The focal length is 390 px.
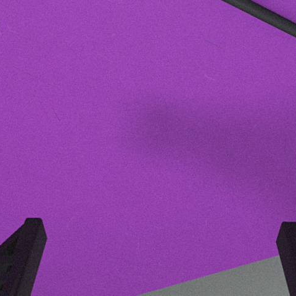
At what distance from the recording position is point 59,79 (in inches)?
9.55

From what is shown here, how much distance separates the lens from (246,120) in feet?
0.838

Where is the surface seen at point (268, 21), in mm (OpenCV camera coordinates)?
(63, -66, 201)

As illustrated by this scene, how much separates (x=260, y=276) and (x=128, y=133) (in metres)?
0.444

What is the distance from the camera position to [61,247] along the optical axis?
1.248 ft

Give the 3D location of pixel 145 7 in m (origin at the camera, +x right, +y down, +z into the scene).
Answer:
(-0.001, -0.075, 0.207)

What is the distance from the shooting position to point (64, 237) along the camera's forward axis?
1.204 feet

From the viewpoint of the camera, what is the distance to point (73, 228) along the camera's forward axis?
35.6 cm

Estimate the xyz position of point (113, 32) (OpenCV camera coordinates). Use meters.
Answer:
(-0.019, -0.064, 0.218)

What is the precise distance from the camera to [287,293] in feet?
1.860

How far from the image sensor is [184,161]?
0.286 metres

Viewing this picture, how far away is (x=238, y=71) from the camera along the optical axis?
0.230 metres

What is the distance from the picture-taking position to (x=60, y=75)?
240 millimetres
